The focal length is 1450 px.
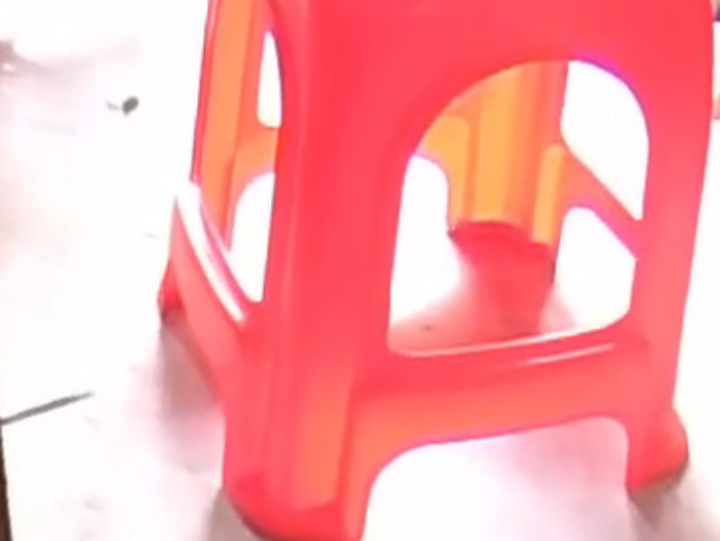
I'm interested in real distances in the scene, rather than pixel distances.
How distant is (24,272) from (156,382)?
0.539ft

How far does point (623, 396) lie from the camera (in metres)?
1.158

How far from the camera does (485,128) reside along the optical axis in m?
1.422

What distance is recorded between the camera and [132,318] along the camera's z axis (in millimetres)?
1396

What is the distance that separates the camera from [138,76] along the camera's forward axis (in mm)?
1876

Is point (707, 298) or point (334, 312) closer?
point (334, 312)

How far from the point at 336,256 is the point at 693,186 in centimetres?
28.0

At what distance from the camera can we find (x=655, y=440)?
119.6 centimetres

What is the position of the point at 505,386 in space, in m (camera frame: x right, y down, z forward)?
(0.109, 0.087, 1.099)

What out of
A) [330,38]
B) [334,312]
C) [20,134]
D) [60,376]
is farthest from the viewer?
[20,134]

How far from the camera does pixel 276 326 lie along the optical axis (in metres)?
1.134

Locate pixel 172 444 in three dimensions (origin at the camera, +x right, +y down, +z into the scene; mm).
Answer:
(-155, 143, 1203)

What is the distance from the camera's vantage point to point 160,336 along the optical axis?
4.509ft

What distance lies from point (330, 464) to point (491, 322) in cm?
35.9

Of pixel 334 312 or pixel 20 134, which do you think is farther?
pixel 20 134

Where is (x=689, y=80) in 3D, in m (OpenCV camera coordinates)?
(0.240, -0.138, 1.060)

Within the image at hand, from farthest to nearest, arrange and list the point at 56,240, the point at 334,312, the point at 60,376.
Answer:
the point at 56,240, the point at 60,376, the point at 334,312

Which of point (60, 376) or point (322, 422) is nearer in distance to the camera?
point (322, 422)

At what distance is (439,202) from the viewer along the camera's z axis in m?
1.492

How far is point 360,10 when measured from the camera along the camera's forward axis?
958mm

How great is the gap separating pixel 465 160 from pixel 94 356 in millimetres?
417

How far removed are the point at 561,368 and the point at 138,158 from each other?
72.2 cm

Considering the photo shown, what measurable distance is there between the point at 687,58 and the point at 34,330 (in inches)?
24.49
